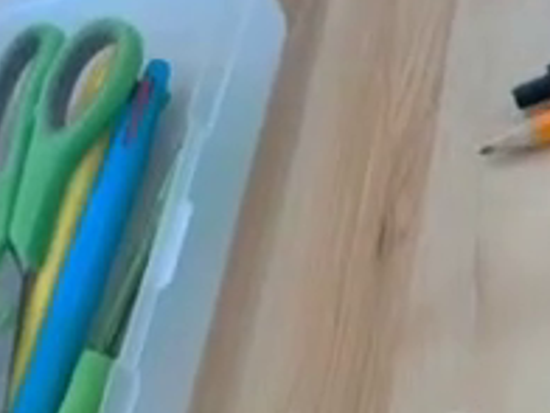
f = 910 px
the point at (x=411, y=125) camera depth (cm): 26.0
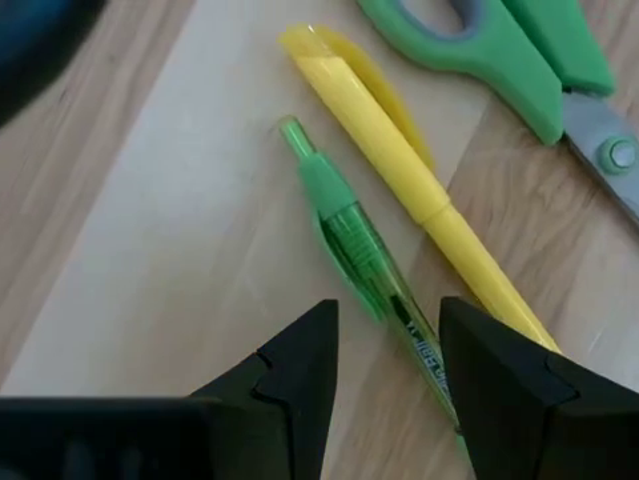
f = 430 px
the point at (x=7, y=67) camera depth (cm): 12.1
